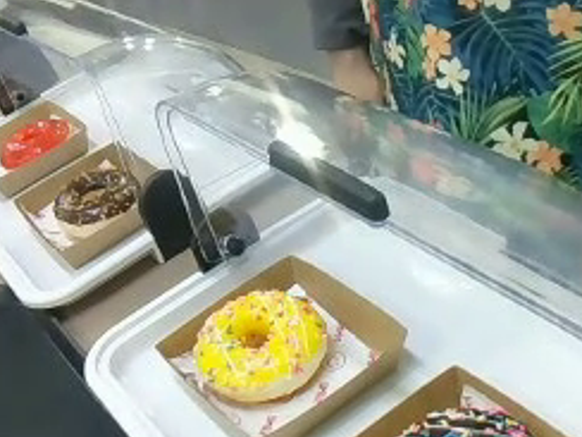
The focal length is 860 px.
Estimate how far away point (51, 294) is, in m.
0.728
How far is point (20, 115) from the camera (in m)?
1.049
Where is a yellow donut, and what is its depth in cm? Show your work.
Position in the image: (261, 349)
Edges: (196, 347), (325, 347)
Apparent size = 325 − 196 = 129 px
Real size ≈ 9.3 cm
Depth = focal length × real size / apparent size = 860 × 9.3 / 129 = 62.0 cm
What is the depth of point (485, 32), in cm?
64.2
